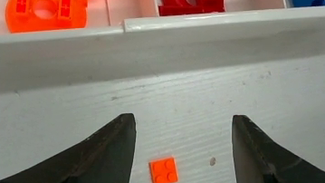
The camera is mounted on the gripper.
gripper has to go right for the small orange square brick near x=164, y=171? nope
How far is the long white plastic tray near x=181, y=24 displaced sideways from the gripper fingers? 0.5 cm left
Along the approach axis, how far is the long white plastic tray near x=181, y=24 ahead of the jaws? 5.8 cm
